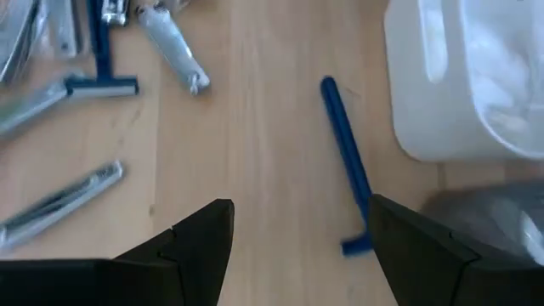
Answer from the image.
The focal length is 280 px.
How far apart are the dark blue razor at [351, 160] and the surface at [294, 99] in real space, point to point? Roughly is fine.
about 56 mm
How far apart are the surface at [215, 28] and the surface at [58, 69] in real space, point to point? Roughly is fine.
about 111 mm
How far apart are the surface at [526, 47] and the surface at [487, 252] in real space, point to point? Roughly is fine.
about 147 mm
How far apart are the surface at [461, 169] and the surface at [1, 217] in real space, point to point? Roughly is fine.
about 304 mm
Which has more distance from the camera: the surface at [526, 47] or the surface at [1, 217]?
the surface at [1, 217]
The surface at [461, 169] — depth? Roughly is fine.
about 189 mm
